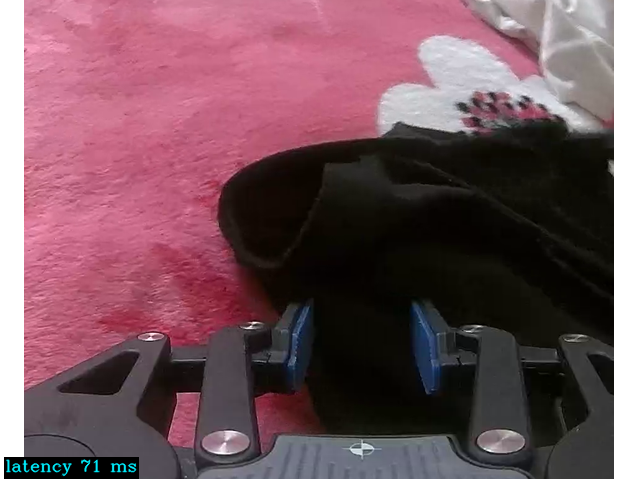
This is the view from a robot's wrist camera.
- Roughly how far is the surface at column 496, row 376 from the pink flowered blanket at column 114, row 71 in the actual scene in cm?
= 23.3
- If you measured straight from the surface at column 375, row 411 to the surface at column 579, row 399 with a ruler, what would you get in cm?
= 9.1
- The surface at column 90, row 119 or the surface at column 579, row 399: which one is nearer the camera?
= surface at column 579, row 399
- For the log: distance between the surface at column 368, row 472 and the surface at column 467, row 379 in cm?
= 4.0
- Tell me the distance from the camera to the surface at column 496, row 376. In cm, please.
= 8.0
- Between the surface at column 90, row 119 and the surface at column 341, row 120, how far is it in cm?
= 13.3
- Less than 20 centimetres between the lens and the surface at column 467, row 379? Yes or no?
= Yes
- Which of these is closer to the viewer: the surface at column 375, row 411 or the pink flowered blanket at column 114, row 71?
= surface at column 375, row 411
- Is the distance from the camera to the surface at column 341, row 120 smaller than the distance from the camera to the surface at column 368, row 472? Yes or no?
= No
